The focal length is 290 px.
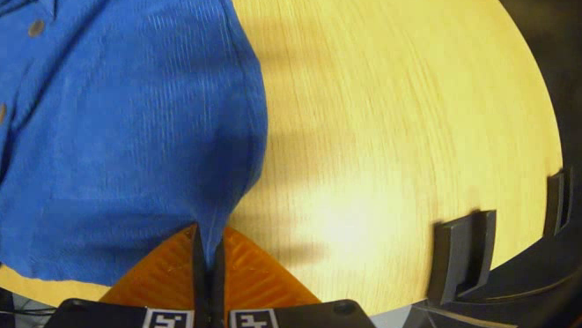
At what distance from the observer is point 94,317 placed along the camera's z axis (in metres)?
0.056

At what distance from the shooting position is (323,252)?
0.554 feet

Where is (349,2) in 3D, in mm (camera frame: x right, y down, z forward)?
(62, -152, 204)

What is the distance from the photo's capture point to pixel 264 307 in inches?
3.38

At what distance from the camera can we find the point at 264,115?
0.171 metres

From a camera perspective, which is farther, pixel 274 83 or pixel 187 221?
pixel 274 83

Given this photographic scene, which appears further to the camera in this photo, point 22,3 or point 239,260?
point 22,3

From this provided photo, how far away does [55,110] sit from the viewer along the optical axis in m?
0.142

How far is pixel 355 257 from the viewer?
17.1 cm

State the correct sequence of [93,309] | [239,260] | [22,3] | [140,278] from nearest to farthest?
1. [93,309]
2. [140,278]
3. [239,260]
4. [22,3]

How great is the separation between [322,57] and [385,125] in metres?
0.070

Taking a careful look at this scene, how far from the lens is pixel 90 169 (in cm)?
14.0

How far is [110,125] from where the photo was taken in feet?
0.494

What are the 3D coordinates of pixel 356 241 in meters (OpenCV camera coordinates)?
(0.045, 0.056, 0.173)

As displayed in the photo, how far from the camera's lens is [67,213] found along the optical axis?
0.425 feet

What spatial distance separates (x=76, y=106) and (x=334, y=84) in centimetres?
18.3

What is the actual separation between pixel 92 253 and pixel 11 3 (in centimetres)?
32.8

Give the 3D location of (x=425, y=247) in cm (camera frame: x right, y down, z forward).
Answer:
(10.2, 6.9, 17.9)

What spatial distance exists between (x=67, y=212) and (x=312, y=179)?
0.155 m

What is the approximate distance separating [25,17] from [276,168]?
11.83 inches

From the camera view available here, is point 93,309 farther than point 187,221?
No

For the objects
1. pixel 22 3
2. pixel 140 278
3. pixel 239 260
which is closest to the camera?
pixel 140 278

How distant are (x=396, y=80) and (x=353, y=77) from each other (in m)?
0.037
